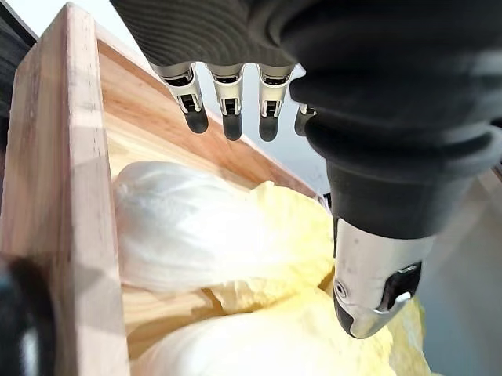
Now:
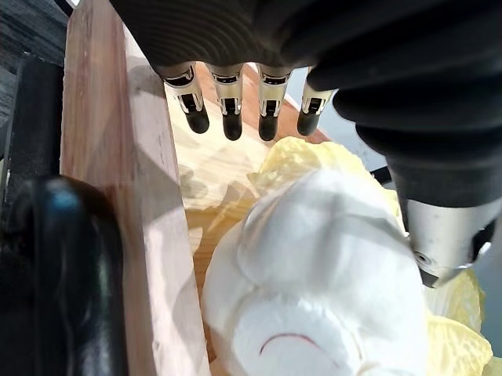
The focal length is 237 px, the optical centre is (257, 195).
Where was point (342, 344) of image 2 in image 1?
out of view
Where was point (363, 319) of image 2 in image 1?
out of view
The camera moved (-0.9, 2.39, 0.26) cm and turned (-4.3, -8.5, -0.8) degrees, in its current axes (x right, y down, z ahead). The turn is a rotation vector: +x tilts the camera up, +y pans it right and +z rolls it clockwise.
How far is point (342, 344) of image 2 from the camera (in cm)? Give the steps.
Same point in image 1: out of view, so can't triangulate
Estimated depth ≈ 7.4 cm
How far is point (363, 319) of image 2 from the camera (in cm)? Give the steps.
Same point in image 1: out of view, so can't triangulate
Estimated depth ≈ 7.6 cm
